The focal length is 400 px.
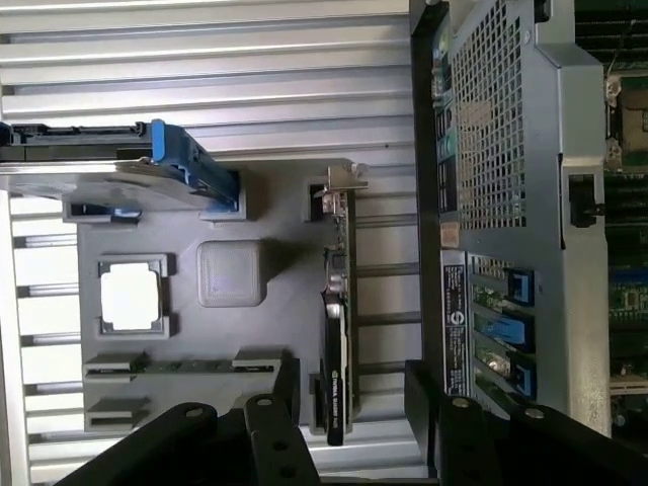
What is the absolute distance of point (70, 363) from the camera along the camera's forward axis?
318 mm

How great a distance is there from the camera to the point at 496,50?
195 mm

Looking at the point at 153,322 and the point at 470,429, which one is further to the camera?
the point at 153,322

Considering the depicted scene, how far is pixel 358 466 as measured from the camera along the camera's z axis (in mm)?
319

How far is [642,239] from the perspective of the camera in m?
0.298

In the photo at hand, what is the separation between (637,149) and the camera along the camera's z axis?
295 millimetres

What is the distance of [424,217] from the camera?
303 millimetres

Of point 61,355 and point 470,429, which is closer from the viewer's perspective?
point 470,429

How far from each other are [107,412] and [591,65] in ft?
1.151

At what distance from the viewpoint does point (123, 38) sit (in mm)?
314

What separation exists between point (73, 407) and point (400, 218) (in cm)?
30.4

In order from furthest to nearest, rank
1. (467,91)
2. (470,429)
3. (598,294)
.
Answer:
(467,91) → (598,294) → (470,429)

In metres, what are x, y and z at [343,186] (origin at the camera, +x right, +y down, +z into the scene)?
(0.010, -0.029, 0.193)

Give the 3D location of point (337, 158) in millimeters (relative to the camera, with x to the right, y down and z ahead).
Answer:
(11, -70, 312)

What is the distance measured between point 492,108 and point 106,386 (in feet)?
1.086

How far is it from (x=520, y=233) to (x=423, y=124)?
0.149 meters

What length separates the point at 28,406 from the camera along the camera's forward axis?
0.320 meters
